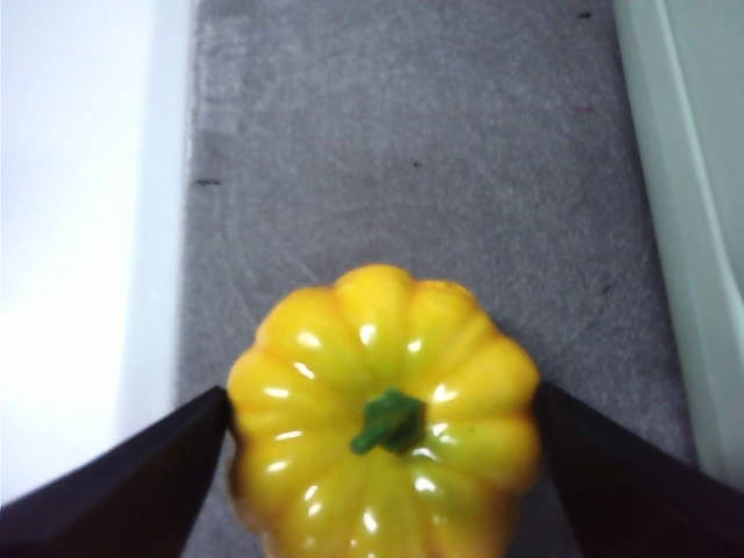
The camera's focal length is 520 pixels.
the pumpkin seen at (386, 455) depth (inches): 4.2
